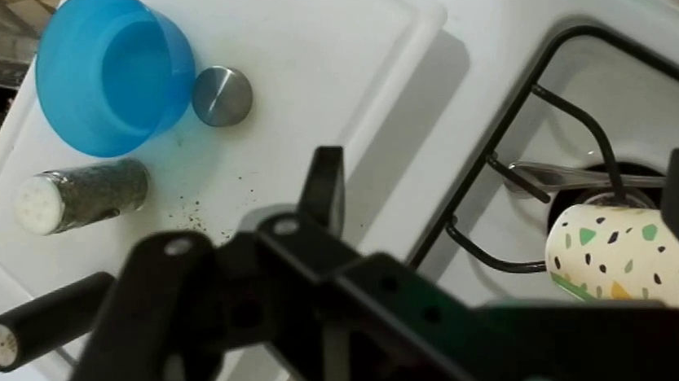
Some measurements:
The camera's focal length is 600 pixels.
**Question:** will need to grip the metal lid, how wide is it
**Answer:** About 1.8 inches.

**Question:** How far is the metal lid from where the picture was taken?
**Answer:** About 17.2 inches.

